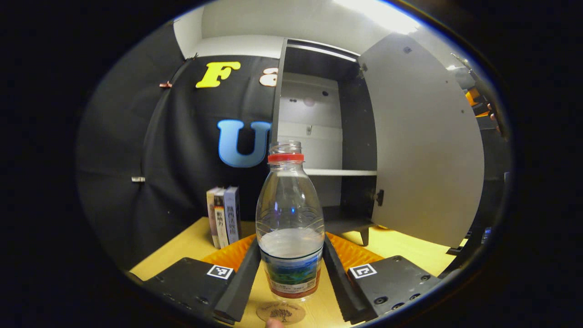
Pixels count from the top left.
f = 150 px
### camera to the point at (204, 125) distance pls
28.5 inches

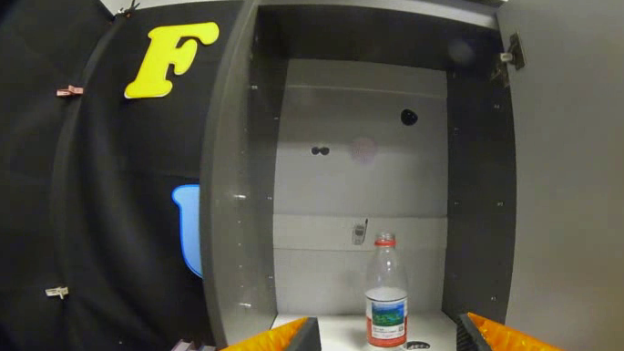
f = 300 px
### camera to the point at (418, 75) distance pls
23.9 inches

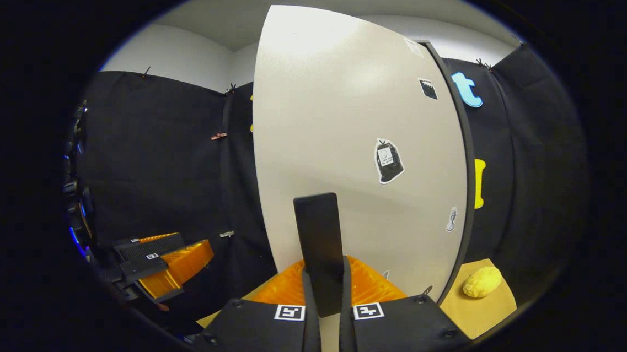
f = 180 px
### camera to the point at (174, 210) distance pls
30.4 inches

